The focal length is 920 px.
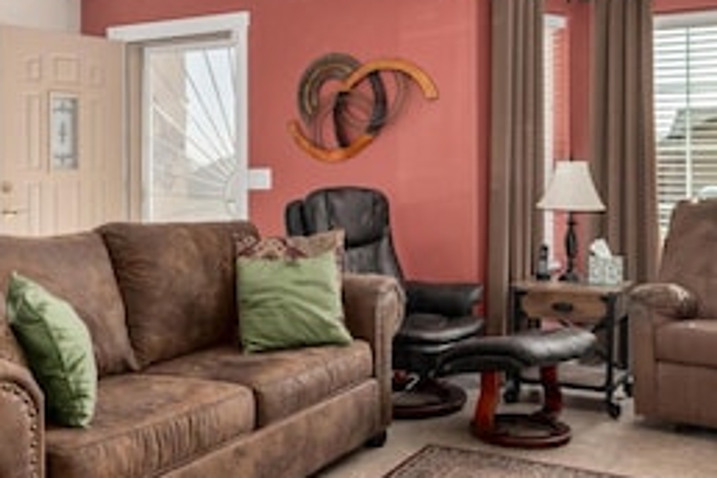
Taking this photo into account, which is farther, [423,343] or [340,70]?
[340,70]

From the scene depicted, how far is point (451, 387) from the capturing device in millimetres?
4653

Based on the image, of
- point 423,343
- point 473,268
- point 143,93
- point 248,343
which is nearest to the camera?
point 248,343

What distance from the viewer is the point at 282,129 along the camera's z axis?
5.53 m

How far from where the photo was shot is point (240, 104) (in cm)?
563

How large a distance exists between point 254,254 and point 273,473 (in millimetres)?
979

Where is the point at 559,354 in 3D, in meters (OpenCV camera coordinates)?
(0.80, 0.46, 3.87)

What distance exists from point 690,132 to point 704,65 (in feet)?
1.25

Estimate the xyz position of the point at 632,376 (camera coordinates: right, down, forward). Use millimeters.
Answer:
(1230, 620, 4411)

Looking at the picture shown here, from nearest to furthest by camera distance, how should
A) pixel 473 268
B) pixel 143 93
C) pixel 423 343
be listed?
1. pixel 423 343
2. pixel 473 268
3. pixel 143 93

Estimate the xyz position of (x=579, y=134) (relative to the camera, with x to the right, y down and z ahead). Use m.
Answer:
(1.26, -0.61, 5.50)

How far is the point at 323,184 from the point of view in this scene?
542cm

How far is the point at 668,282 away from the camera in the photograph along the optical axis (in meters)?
4.50

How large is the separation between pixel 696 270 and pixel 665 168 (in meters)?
1.17

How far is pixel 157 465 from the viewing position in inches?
95.2

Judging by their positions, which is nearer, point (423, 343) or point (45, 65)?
point (423, 343)

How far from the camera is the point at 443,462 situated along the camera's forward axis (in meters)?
3.64

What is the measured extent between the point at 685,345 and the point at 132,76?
3862 millimetres

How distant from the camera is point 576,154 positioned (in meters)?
5.49

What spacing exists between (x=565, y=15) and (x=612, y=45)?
37cm

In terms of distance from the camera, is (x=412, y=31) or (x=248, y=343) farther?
(x=412, y=31)

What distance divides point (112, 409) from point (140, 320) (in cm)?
72

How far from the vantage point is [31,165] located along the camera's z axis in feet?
17.5
